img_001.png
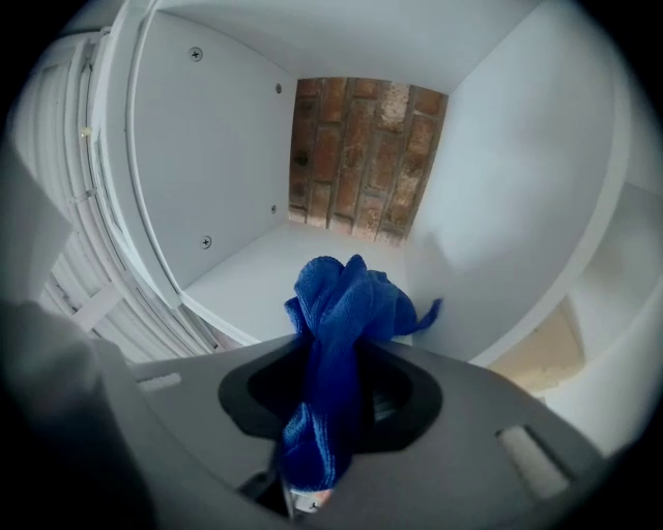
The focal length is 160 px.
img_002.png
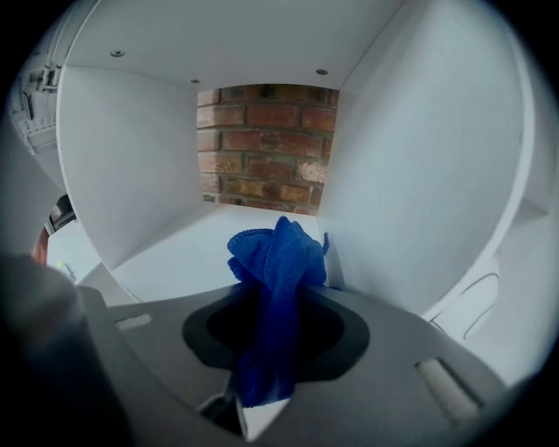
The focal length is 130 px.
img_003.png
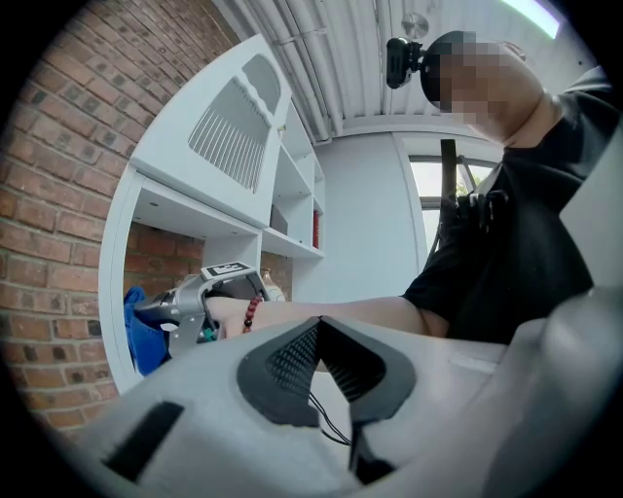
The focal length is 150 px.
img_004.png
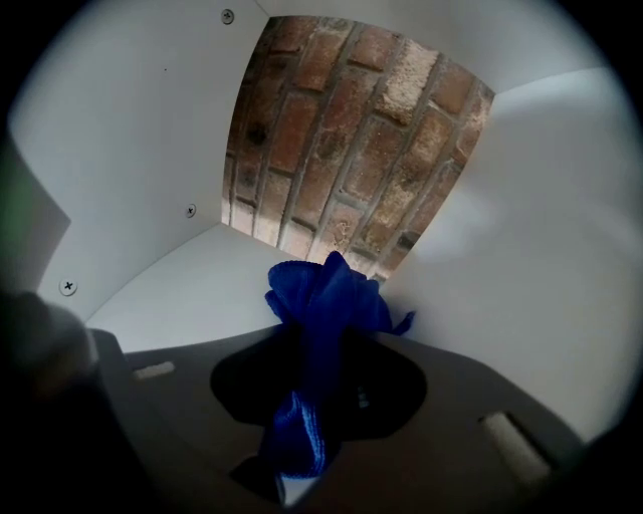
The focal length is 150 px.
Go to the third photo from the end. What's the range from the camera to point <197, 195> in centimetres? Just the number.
26.0

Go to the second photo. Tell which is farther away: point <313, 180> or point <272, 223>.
point <313, 180>

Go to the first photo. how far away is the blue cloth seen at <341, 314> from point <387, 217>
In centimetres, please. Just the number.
28.6

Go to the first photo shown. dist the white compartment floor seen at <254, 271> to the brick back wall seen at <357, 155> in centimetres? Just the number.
28.8

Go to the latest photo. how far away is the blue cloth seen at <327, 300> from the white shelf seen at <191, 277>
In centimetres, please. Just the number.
12.3

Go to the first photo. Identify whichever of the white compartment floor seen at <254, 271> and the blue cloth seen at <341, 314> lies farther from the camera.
white compartment floor

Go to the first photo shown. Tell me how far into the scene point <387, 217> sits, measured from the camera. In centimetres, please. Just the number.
32.8

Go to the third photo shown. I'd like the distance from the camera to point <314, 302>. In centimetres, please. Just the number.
101.0

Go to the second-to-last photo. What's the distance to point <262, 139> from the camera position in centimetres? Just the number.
33.6

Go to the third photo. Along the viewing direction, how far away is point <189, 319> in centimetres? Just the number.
11.0

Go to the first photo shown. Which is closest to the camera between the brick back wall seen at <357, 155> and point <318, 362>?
point <318, 362>

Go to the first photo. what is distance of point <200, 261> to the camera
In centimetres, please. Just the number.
14.4

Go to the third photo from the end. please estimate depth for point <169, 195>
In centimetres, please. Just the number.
18.4

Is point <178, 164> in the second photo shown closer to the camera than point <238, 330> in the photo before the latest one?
no

